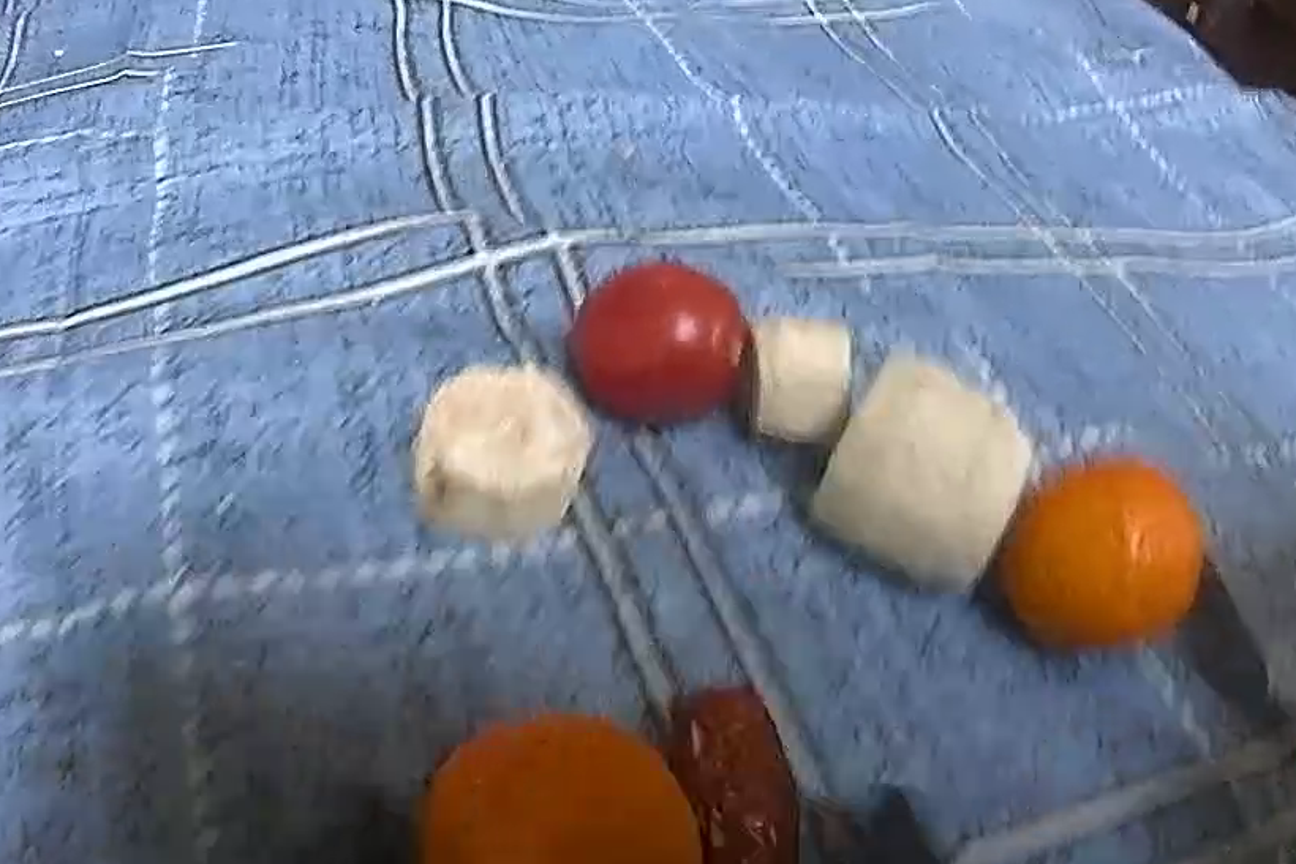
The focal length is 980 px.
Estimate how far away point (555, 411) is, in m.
0.152
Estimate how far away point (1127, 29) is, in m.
0.343
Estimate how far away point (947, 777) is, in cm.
13.3
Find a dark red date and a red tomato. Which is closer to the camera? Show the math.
Dark red date: pixel (735, 796), depth ≈ 11.2 cm
Red tomato: pixel (658, 340), depth ≈ 15.6 cm
Comparison: 11.2 < 15.6
Closer to the camera: dark red date
